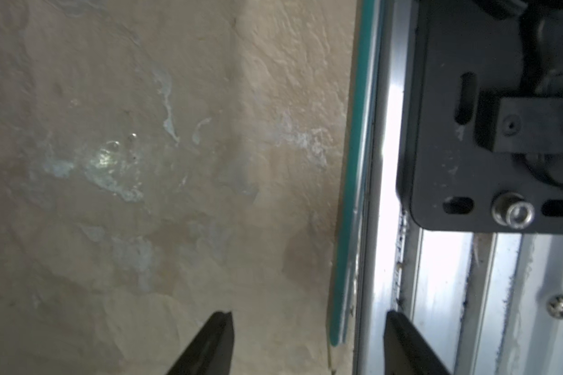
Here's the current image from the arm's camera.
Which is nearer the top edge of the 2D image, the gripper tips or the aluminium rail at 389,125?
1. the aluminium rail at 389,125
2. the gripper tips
1
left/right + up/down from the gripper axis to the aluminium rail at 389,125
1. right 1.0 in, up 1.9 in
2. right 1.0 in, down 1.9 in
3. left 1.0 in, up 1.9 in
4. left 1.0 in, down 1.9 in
1
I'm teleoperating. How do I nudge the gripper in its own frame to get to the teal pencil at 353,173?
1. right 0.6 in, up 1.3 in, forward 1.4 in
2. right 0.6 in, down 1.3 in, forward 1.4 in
1
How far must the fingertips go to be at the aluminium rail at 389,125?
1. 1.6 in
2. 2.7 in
2
